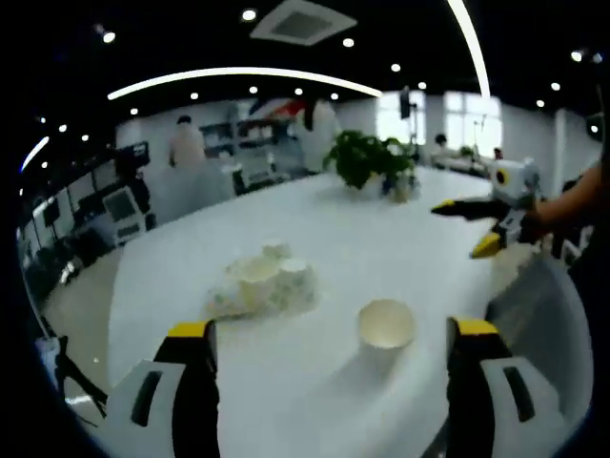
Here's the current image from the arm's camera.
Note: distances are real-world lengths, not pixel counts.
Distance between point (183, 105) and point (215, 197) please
449.8 centimetres
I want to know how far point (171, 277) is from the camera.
42.7 centimetres
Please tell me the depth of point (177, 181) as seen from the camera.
86.0 centimetres
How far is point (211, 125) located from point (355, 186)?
486.2 centimetres
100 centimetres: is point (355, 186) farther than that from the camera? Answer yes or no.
No
